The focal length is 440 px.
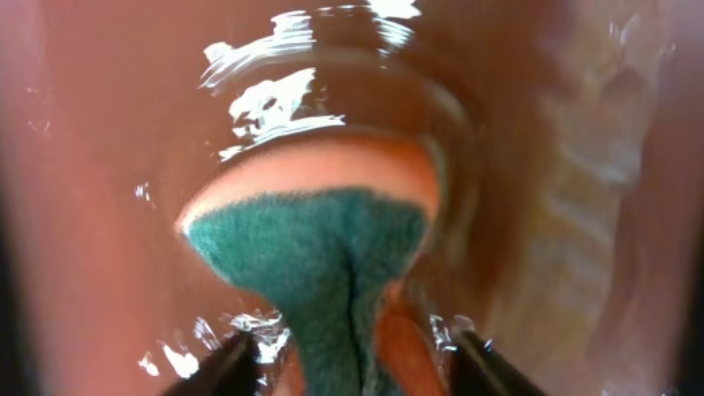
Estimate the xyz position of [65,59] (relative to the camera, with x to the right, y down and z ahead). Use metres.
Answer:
(-0.063, -0.030, 0.095)

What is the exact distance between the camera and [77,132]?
0.100 m

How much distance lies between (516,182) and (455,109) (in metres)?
0.021

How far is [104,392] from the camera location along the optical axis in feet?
0.395

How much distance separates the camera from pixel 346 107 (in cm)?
9.7

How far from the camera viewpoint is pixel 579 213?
9.8 centimetres

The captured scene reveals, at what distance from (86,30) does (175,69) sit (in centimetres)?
2.1

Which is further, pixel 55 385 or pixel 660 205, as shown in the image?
pixel 55 385

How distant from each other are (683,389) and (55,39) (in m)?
0.170

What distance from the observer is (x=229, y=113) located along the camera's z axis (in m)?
0.097

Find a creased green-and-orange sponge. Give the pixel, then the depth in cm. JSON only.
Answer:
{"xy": [317, 235], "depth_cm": 8.2}

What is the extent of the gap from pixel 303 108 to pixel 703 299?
10.3 centimetres

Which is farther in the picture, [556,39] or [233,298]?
[233,298]

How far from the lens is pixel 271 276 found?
0.277 feet

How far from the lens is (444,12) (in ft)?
0.290

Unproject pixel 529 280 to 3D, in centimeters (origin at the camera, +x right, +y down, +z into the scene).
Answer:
(4.2, 2.0, 10.4)

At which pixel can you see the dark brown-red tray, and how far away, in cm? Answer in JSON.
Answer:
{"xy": [86, 155], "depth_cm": 10.1}

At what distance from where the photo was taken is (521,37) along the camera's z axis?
0.089 metres

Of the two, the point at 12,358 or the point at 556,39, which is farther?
the point at 12,358
